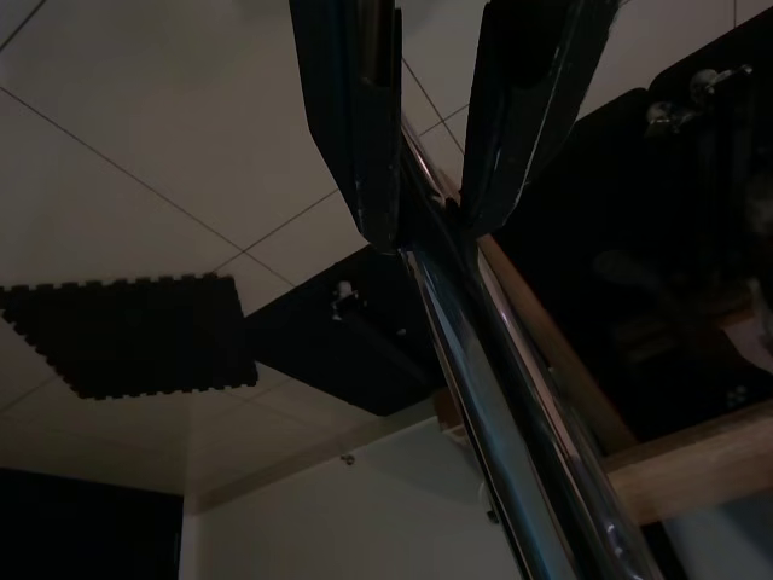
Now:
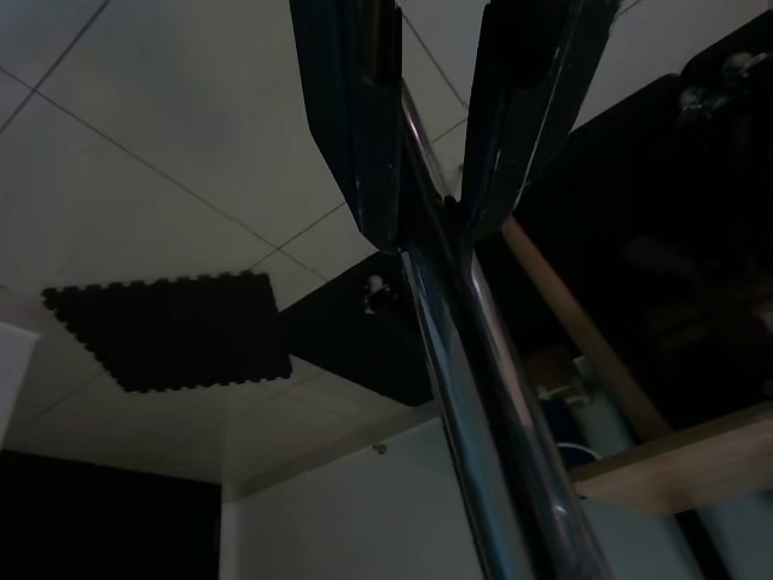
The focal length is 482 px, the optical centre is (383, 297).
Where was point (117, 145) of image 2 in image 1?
[73, 137]
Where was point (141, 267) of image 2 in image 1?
[98, 267]
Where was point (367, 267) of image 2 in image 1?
[336, 273]
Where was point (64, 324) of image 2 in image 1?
[12, 325]
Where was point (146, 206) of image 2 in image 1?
[104, 202]
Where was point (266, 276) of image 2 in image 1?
[231, 279]
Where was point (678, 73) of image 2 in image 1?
[645, 87]
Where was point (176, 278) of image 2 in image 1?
[136, 279]
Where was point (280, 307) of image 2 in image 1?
[246, 312]
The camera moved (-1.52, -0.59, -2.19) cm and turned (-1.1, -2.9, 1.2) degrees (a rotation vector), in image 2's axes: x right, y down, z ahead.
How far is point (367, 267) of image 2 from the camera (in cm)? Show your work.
Same point in image 1: (336, 273)
Lens distortion: small
Without the rotation = (336, 273) rotated by (1.1, 2.9, -1.2) degrees = (360, 265)
Disparity in x = 360 - 367 = -7 px, too small to triangulate
Depth by eye: about 114.4 cm
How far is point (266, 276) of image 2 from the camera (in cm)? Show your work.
Same point in image 1: (231, 279)
Lens distortion: small
Without the rotation = (231, 279) rotated by (1.1, 2.9, -1.2) degrees = (257, 273)
Disparity in x = 257 - 266 = -9 px, too small to triangulate
Depth by eye: about 111.3 cm
